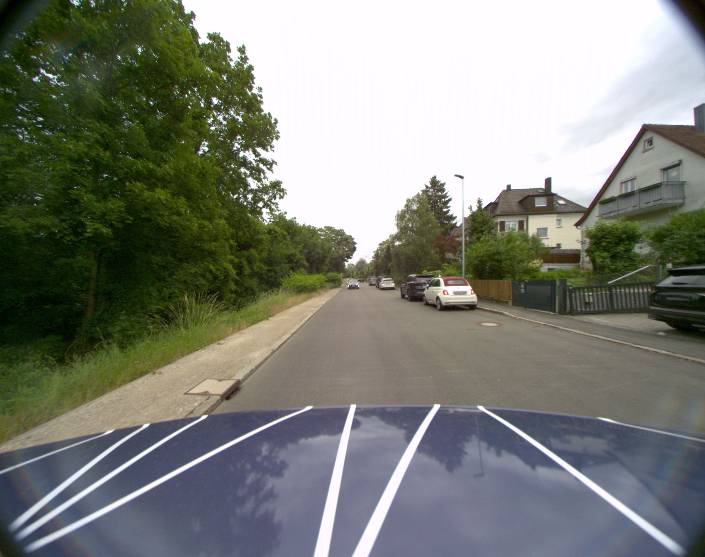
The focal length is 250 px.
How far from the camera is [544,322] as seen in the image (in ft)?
26.6

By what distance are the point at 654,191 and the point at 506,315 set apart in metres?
13.6

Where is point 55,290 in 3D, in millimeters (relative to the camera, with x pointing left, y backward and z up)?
(10442, -8672, -336)

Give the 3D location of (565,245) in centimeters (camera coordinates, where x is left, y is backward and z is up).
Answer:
(-2391, -2791, 406)

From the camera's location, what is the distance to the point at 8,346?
703 centimetres

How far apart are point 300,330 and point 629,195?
20775 millimetres

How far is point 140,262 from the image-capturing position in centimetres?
737

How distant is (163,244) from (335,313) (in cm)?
718

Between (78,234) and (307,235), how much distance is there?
27841 mm

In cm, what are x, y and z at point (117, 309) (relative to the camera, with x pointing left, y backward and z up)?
(753, -790, -89)

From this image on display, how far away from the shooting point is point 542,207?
2819 cm

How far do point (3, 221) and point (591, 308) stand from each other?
609 inches

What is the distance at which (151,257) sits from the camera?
25.5 feet

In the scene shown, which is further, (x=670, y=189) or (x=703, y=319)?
(x=670, y=189)

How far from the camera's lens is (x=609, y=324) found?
749 cm

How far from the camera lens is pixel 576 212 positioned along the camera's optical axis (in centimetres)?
2736

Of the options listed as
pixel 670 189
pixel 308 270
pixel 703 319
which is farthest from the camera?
pixel 308 270

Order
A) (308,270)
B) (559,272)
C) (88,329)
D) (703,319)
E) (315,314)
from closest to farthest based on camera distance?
(703,319)
(88,329)
(315,314)
(559,272)
(308,270)

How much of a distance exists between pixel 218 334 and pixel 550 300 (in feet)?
35.4

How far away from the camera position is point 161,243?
809cm

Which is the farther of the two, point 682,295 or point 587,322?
point 587,322

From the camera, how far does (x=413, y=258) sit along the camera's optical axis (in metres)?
29.1

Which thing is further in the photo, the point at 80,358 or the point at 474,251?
the point at 474,251
